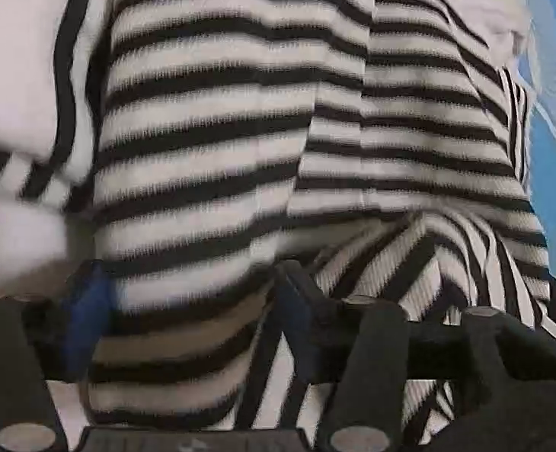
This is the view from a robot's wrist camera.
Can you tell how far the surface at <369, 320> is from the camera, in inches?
Approx. 3.9 in
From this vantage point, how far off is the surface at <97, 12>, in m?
Approx. 0.159 m
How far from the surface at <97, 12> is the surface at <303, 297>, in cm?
Approx. 10.9 cm
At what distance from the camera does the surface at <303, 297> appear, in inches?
Approx. 4.6 in
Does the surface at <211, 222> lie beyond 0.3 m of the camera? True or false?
False
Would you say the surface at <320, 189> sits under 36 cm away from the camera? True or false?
True
